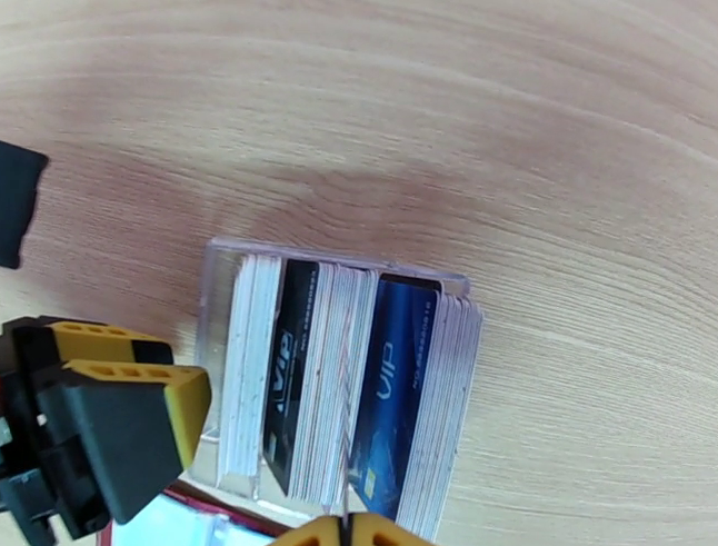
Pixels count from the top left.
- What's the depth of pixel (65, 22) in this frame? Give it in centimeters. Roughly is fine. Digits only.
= 23
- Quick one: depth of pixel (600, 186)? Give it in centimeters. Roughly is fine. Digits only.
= 21
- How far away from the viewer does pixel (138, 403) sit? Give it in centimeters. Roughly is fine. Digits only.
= 14
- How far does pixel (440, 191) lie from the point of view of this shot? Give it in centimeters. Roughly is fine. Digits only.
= 22
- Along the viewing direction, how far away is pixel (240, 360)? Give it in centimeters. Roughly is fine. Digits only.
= 16
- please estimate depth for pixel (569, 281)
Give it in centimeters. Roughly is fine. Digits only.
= 21
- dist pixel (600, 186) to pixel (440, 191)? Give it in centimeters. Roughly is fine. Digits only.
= 8
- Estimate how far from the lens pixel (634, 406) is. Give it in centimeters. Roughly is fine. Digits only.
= 21
